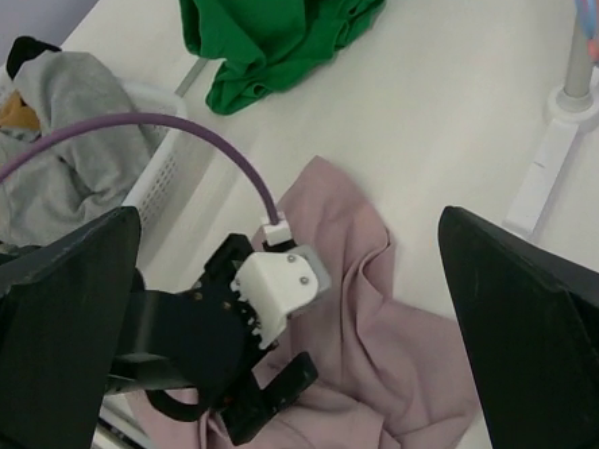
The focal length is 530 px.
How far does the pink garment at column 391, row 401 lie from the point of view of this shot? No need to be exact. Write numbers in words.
Forty-eight centimetres
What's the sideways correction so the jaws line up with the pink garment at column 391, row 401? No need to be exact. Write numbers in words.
Right nine centimetres
